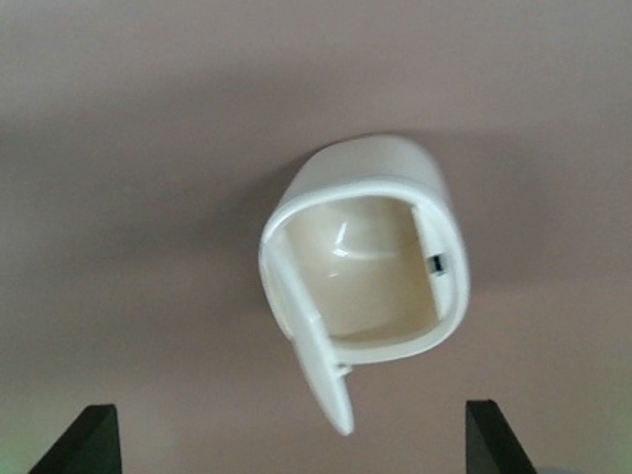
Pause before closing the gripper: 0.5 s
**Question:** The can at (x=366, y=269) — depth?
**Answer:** Approx. 19.8 inches.

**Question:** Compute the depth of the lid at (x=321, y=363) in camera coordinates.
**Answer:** Approx. 14.9 inches.

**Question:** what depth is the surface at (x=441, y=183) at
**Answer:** Approx. 17.8 inches.

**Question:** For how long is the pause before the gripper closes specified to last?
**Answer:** The pause is specified to last 0.5 s.

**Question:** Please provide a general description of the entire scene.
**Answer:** A white, rounded container with its flap hanging open appears against a plain, brownish-pink surface. The container looks empty, and its interior is cream-coloured and glossy. Two dark gripper fingers are visible at the bottom edge of the photo.

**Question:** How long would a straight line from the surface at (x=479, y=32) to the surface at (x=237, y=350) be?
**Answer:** Approx. 14.6 inches.

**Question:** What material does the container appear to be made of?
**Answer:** It appears to be made of smooth, glossy plastic.

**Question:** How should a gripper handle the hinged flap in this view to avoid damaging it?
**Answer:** Push gently, without forcing the hinge.

